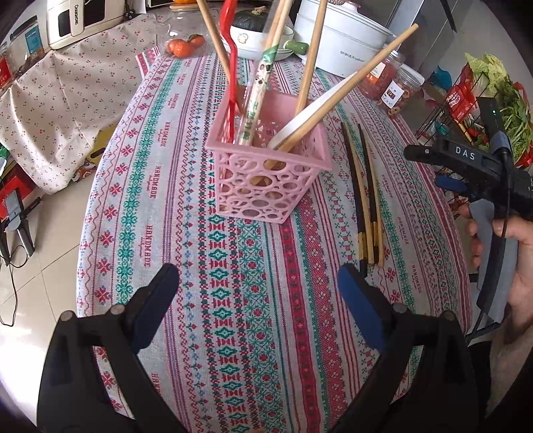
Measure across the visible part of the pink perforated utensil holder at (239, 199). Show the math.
True span: about 7.3 cm
Edges: (213, 158), (329, 155)
Apparent span = sqrt((329 - 213)^2 + (158 - 155)^2) = 116 px
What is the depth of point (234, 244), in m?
0.19
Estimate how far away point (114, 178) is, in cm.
19.4
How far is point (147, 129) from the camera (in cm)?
22.8
